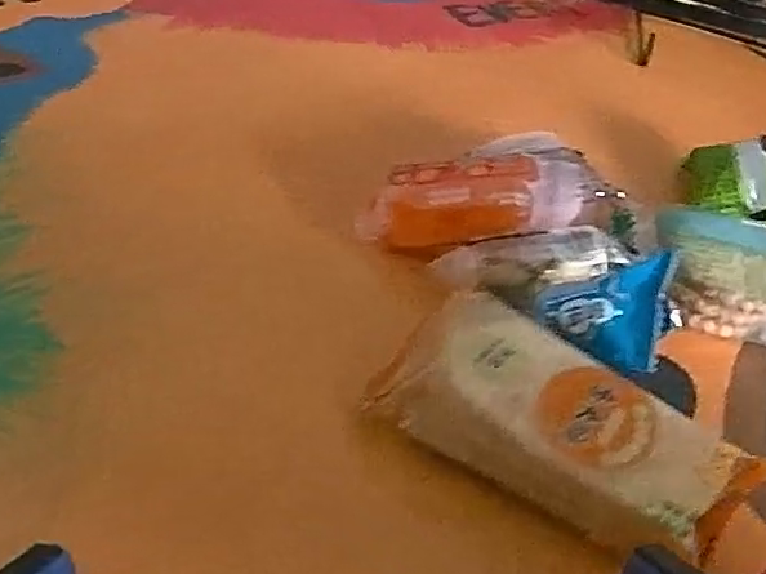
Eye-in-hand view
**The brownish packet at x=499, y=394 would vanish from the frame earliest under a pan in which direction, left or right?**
left

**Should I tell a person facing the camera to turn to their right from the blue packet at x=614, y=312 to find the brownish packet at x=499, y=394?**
yes

